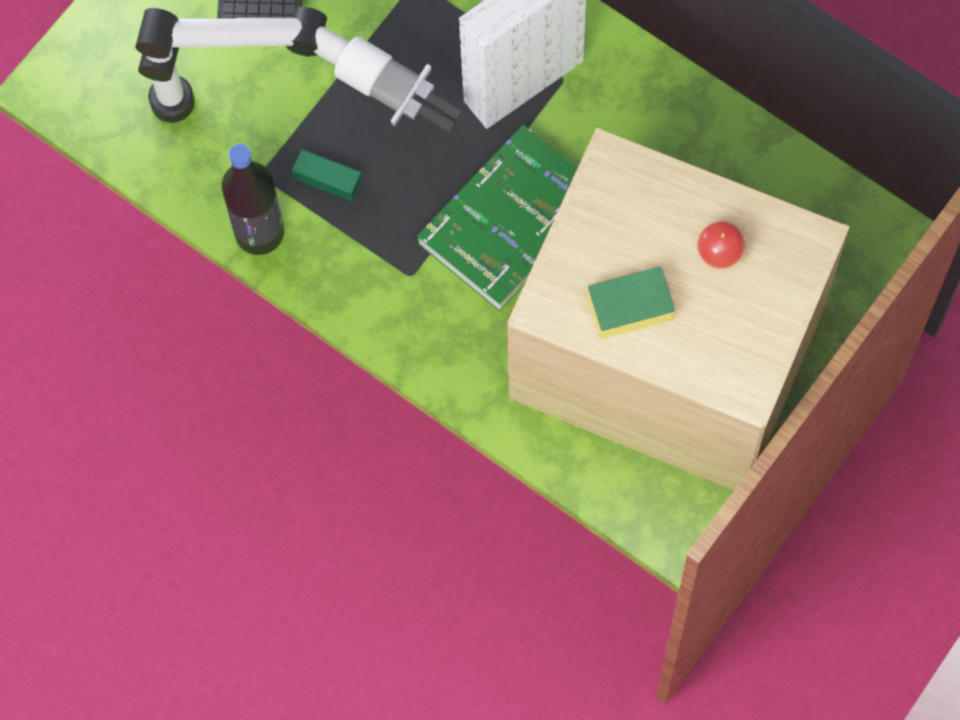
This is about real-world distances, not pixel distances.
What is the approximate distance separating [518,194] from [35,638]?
48.32 inches

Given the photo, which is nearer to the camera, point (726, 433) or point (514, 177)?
point (726, 433)

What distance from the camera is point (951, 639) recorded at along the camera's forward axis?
4666mm

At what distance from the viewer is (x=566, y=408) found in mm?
3989

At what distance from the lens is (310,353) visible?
484.9cm

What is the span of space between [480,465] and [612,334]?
108.0 cm

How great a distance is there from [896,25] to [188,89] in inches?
58.46

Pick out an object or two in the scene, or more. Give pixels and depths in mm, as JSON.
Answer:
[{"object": "block", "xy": [327, 175], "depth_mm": 4141}, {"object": "box", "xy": [517, 51], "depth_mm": 4020}]

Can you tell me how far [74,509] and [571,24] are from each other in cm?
132.4

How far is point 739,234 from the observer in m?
3.736

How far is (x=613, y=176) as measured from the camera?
12.536 feet

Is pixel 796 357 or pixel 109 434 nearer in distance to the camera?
pixel 796 357

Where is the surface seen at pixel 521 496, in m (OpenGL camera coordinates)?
(0.072, -0.236, -4.759)

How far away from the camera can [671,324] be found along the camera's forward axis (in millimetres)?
3750

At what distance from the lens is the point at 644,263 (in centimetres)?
377.9

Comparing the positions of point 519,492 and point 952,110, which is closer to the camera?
point 952,110

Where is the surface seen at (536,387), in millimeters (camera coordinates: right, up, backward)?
(81, -40, -3957)

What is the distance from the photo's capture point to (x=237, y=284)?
4893 millimetres
